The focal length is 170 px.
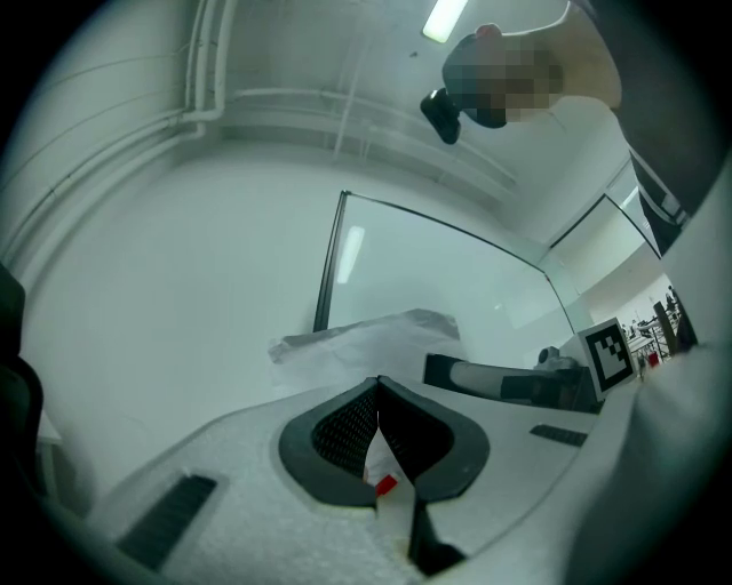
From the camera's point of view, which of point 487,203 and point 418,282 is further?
point 487,203

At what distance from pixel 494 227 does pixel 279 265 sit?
2308 mm

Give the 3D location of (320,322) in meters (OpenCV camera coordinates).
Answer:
(-0.074, 0.045, 0.247)

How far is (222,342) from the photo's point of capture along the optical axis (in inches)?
17.78

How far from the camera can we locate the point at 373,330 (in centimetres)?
25.1

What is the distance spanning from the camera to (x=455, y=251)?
1.568 feet

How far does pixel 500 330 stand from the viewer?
35.5cm

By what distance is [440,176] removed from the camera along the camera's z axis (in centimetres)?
193.8

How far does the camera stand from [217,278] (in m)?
0.546

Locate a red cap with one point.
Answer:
[386, 486]

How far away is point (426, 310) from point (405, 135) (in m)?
2.076

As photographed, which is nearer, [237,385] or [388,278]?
[388,278]

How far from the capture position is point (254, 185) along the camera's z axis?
90.8 cm

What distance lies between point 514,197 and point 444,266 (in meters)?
2.613

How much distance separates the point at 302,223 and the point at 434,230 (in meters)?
0.664

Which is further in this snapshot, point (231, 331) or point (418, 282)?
point (231, 331)

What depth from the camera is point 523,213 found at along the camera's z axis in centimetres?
170.0

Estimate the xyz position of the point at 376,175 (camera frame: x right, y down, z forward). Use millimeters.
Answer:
(58, -1148, 1505)
